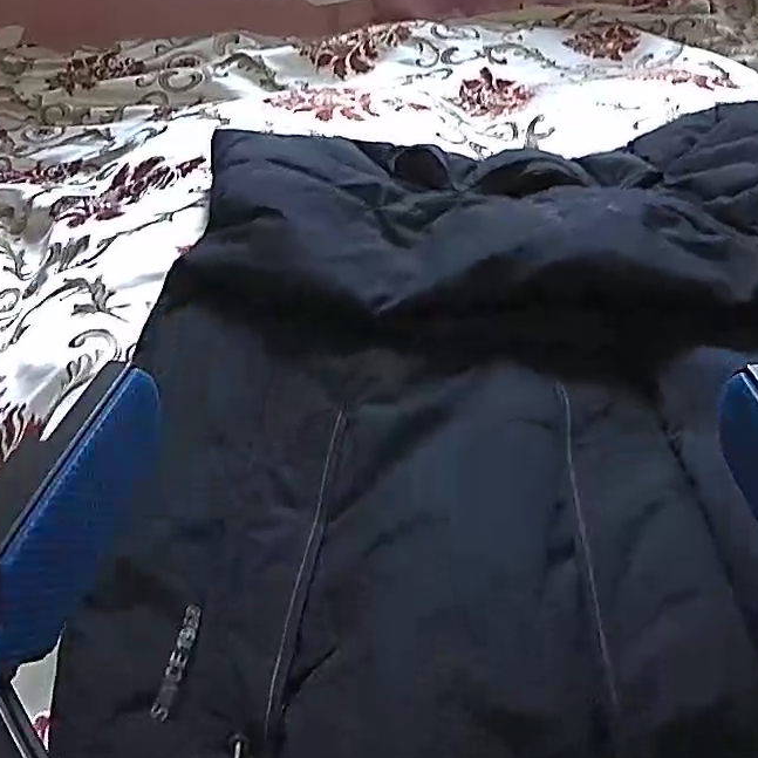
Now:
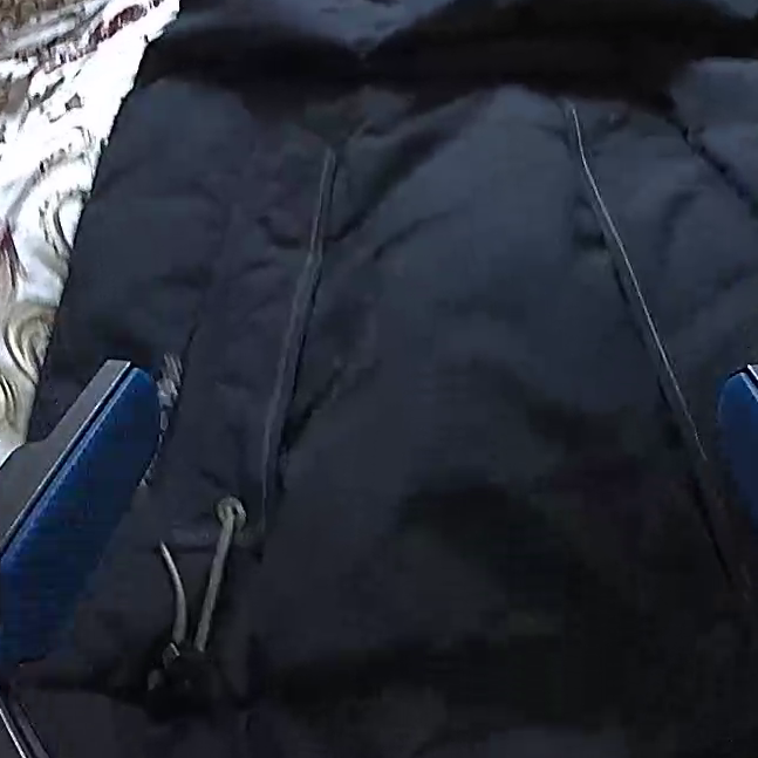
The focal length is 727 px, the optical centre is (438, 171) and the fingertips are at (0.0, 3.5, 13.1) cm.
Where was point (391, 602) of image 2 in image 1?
out of view
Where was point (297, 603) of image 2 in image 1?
out of view
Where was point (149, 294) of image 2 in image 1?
[170, 544]
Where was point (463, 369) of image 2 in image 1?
[439, 664]
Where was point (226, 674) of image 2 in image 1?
out of view
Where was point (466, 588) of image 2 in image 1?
out of view
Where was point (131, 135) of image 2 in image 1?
[156, 362]
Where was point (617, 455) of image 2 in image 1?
[559, 754]
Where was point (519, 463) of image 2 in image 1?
[479, 755]
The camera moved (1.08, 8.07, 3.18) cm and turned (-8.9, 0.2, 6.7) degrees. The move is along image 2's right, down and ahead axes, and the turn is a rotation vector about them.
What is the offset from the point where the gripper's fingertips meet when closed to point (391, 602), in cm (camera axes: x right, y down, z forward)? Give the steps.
Match in image 1: out of view, so can't triangulate
Depth by eye ≈ 14.4 cm
Right of the camera ≈ -1.1 cm
Down from the camera ≈ 9.8 cm
Offset = (right, down, depth) - fingertips = (-1.1, 9.8, 14.4) - (0.0, 3.5, 13.1) = (-1.1, 6.3, 1.3) cm
Would closing now pinch that exact spot? no
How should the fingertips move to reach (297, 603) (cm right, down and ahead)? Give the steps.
Match in image 1: out of view, so can't triangulate
Depth by eye ≈ 14.5 cm
Right of the camera ≈ -3.3 cm
Down from the camera ≈ 10.0 cm
Offset = (right, down, depth) - fingertips = (-3.3, 10.0, 14.5) - (0.0, 3.5, 13.1) = (-3.3, 6.5, 1.4) cm
Would closing now pinch that exact spot? no
